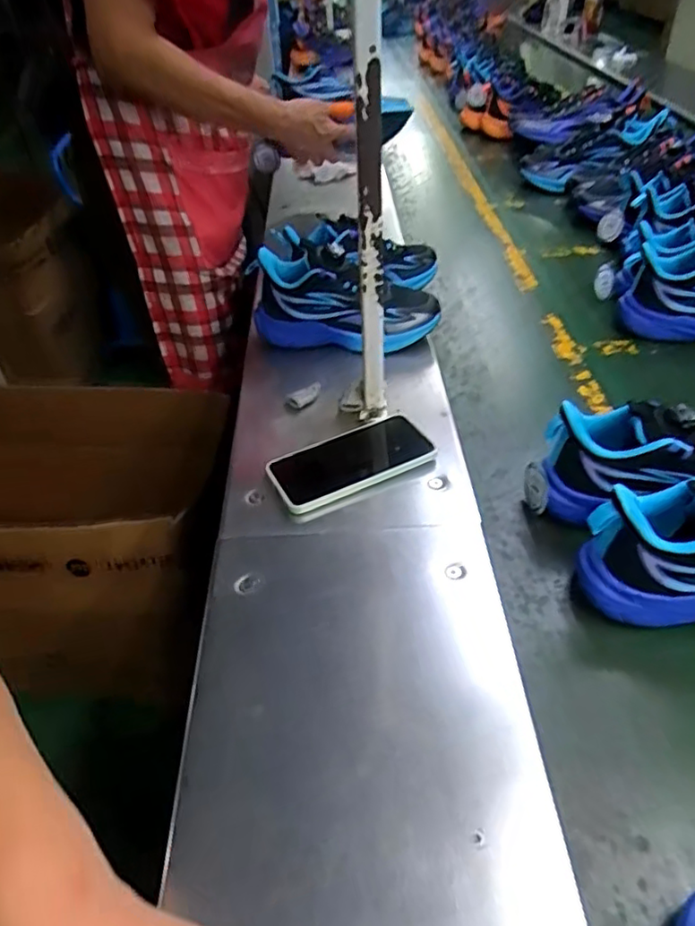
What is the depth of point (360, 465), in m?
0.619
